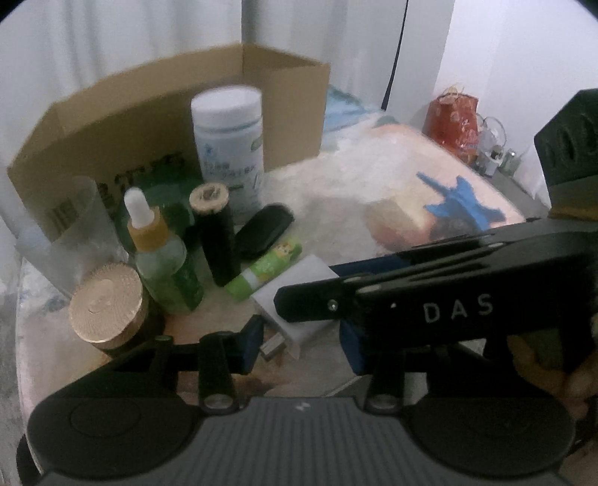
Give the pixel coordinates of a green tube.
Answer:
(265, 271)

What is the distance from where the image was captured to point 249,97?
17.4cm

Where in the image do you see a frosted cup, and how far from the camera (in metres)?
(71, 228), 0.127 metres

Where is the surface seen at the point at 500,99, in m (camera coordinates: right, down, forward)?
(1.105, -0.854, 1.080)

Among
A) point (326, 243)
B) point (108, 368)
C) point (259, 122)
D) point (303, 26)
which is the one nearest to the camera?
point (108, 368)

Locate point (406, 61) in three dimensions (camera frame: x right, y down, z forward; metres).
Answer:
(0.529, -0.966, 1.098)

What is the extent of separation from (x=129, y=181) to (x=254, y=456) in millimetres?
240

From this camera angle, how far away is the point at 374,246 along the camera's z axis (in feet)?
0.779

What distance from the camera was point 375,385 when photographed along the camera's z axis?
0.066 metres

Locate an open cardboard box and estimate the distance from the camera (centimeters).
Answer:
[157,123], 18.5 centimeters

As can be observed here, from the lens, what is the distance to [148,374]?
0.217 feet

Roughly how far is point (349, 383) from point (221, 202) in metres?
0.134

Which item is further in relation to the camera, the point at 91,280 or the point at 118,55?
the point at 118,55

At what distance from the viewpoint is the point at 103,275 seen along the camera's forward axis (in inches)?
5.79

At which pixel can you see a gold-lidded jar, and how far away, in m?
[107,305], 0.135 m

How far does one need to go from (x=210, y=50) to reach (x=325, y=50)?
0.952 m

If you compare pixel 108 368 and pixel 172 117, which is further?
pixel 172 117

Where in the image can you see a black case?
(264, 232)

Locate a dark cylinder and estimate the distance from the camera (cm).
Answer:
(217, 232), 15.7 cm

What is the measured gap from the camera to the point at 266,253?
218 mm

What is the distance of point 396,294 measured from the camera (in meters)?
0.075

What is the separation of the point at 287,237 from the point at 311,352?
0.102 m

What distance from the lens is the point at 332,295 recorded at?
117 millimetres
